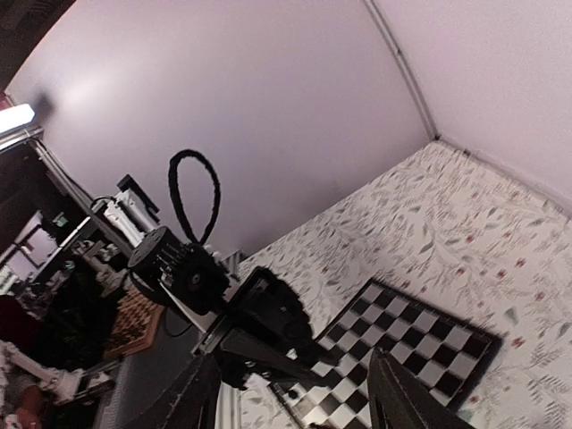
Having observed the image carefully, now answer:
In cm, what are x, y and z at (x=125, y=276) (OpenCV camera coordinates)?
(-84.6, 33.6, 141.9)

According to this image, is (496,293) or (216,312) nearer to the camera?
(216,312)

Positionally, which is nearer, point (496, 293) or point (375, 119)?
point (496, 293)

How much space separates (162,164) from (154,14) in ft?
1.358

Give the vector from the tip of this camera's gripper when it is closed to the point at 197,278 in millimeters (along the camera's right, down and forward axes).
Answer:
(-62, -8, 102)

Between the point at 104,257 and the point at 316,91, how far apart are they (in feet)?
4.338

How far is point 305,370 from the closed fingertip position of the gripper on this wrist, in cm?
11.6

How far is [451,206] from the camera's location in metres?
0.588

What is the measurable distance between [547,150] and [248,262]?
809 mm

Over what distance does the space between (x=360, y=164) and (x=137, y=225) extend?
672 mm

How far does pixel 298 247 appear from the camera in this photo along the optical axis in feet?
2.659

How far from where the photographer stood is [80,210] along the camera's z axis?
0.854 m

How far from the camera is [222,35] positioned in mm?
675

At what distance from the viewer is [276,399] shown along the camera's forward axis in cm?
47.1

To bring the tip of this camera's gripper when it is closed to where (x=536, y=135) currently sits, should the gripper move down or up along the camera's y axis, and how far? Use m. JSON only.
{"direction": "up", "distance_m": 0.194}

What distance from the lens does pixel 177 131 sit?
77.2 cm

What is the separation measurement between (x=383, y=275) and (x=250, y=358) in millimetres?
412

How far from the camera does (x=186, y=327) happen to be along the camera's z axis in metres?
0.798

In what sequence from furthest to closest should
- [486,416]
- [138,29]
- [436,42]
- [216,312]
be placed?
[138,29], [436,42], [486,416], [216,312]

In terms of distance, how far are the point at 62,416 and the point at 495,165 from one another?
1.604m

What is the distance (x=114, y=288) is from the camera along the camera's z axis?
1.383m

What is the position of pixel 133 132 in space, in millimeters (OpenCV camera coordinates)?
(-425, -220, 751)

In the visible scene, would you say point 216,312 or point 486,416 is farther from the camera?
point 486,416

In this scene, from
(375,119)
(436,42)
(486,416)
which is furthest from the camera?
(375,119)

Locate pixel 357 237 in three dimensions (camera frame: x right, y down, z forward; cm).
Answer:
(16.3, 5.9, 70.2)

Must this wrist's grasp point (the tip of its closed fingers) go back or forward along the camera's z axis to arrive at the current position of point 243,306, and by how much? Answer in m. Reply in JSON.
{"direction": "forward", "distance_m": 0.134}

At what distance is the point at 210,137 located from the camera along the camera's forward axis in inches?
31.30
